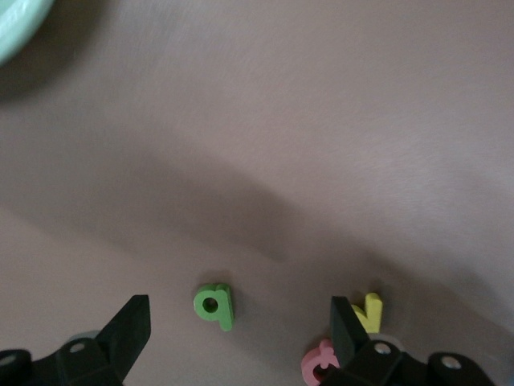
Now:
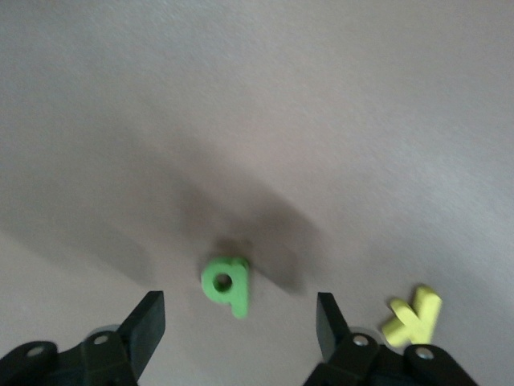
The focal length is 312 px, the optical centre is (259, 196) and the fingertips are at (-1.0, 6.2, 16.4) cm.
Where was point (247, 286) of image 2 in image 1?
[230, 306]
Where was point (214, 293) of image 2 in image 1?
[204, 313]
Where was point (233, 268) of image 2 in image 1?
[217, 293]
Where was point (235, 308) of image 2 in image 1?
[222, 324]
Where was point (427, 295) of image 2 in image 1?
[371, 299]
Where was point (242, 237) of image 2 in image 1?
[223, 268]
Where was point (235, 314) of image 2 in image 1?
[223, 328]
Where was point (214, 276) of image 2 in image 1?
[203, 300]
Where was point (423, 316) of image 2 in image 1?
[370, 316]
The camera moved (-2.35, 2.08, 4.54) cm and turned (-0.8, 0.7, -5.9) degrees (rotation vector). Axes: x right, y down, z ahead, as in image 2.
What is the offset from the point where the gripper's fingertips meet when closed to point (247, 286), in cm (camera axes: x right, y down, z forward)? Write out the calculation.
Same point in image 1: (230, 306)
Lens distortion: small
With the camera's turn undone = (230, 306) rotated by (0.8, -0.7, 5.9) degrees = (215, 298)
Parallax in x = 215 - 247 = -32 px
Pixels from centre = 215 - 259 = -44 px
Depth = (focal length * move right - pixels from centre * move ahead) / parallax = (312 * (-2.35) - (-44) * 4.54) / (-32) = (-733.2 - (-199.76)) / (-32) = -533.44 / (-32) = 16.7 cm
Right of the camera = (x - centre x) * depth / focal length = (247 - 259) * 16.7 / 312 = -0.6 cm
Down from the camera = (y - centre y) * depth / focal length = (286 - 196) * 16.7 / 312 = 4.8 cm
Offset = (right, down, depth) - fingertips = (-0.6, 4.8, 16.7) - (-1.0, 6.2, 16.4) = (0.4, -1.4, 0.3) cm
Between the fingers? maybe
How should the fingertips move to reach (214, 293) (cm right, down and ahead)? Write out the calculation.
Same point in image 1: (204, 313)
Lens distortion: small
With the camera's turn undone = (204, 313) rotated by (0.8, -0.7, 5.9) degrees = (189, 302)
Parallax in x = 189 - 214 = -25 px
Pixels from centre = 189 - 259 = -70 px
Depth = (focal length * move right - pixels from centre * move ahead) / parallax = (312 * (-2.35) - (-70) * 4.54) / (-25) = (-733.2 - (-317.8)) / (-25) = -415.4 / (-25) = 16.6 cm
Right of the camera = (x - centre x) * depth / focal length = (214 - 259) * 16.6 / 312 = -2.4 cm
Down from the camera = (y - centre y) * depth / focal length = (293 - 196) * 16.6 / 312 = 5.2 cm
Offset = (right, down, depth) - fingertips = (-2.4, 5.2, 16.6) - (-1.0, 6.2, 16.4) = (-1.4, -1.0, 0.2) cm
Between the fingers? maybe
